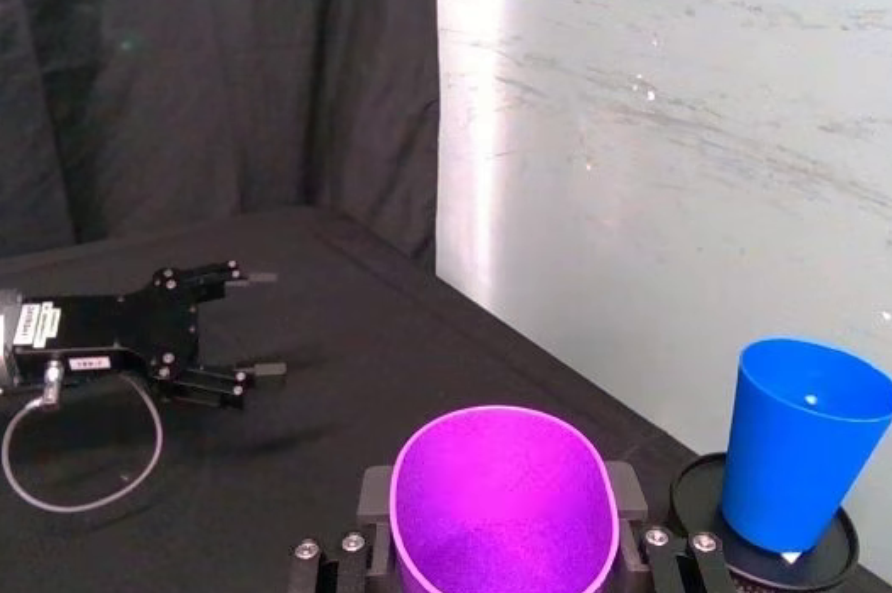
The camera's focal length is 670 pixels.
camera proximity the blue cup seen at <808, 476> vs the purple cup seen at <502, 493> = purple cup
